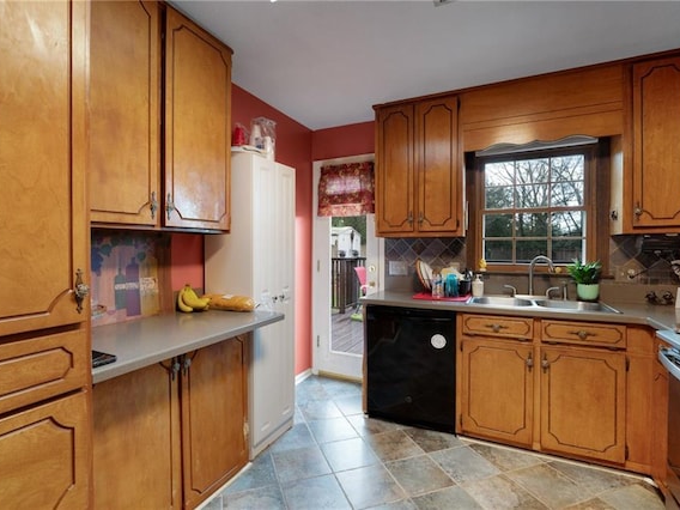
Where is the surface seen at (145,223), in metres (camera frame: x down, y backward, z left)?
(-0.15, -1.57, 0.90)

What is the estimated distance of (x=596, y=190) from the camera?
2.68 m

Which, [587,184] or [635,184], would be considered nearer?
[635,184]

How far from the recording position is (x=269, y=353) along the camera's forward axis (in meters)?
2.29

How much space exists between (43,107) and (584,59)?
2.87m

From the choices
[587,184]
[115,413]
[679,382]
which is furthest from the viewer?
[587,184]

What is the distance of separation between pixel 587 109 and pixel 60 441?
3168 millimetres

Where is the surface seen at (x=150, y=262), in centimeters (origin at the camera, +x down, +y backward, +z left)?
(4, -192, 107)

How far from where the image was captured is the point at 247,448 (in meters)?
2.08

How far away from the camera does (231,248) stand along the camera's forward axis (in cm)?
217

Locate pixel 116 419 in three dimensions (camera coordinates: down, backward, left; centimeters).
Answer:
(64, -132, 87)

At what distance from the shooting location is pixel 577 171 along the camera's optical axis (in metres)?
2.76

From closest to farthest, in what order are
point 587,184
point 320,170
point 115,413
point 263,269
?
point 115,413 → point 263,269 → point 587,184 → point 320,170

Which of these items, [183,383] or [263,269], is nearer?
[183,383]

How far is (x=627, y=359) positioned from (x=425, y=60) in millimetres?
2149

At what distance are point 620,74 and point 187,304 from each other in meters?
3.05

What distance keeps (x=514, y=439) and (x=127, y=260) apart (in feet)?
8.47

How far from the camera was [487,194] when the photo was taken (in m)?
3.00

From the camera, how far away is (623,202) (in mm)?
2334

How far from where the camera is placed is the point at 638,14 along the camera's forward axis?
6.13ft

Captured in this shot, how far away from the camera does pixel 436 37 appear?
2013mm

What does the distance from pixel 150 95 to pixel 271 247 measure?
1.08m

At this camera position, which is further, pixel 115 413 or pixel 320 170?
pixel 320 170
